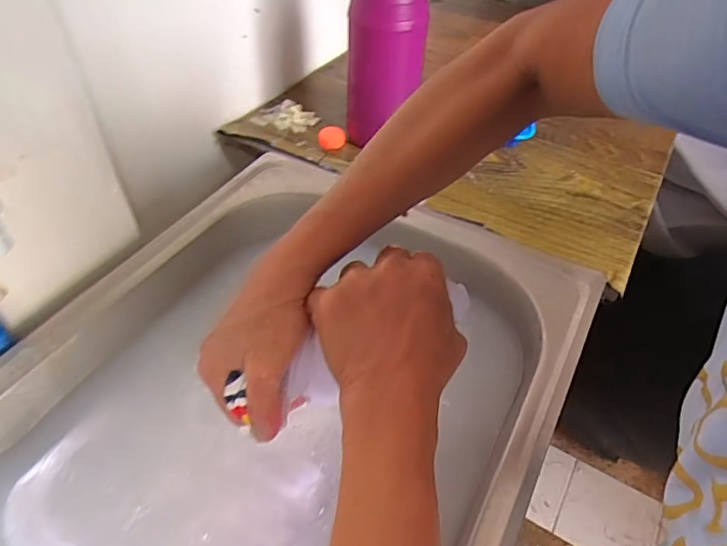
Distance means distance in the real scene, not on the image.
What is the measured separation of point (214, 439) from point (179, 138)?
0.417 m

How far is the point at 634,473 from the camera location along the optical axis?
46.64 inches

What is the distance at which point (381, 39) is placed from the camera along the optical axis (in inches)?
20.82

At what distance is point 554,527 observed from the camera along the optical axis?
112.0cm

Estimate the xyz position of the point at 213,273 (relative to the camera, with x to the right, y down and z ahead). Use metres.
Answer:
(-0.155, 0.000, 0.523)

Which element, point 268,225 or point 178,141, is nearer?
point 268,225

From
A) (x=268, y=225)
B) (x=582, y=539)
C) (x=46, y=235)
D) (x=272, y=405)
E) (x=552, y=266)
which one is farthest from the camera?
(x=582, y=539)

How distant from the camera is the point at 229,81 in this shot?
66.0 cm

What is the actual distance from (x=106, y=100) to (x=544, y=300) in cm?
51.6

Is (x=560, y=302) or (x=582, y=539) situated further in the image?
(x=582, y=539)

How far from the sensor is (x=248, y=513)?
1.253 feet

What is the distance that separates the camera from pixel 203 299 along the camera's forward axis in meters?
0.510

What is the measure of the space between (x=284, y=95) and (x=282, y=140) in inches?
4.48

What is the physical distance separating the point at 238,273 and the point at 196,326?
0.229 ft

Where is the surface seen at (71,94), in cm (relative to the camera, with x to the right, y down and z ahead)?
(-22.9, -14.0, 40.0)

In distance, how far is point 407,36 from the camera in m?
0.529

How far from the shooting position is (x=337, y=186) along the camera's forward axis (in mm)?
318

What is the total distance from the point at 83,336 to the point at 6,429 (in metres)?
0.089

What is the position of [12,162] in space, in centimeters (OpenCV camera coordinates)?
(-26.3, -8.3, 38.2)

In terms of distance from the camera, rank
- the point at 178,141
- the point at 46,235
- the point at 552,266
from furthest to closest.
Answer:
the point at 178,141, the point at 552,266, the point at 46,235

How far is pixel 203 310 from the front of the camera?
1.658 feet

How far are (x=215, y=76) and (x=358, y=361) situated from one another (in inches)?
19.58

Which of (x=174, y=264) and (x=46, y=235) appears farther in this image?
(x=174, y=264)
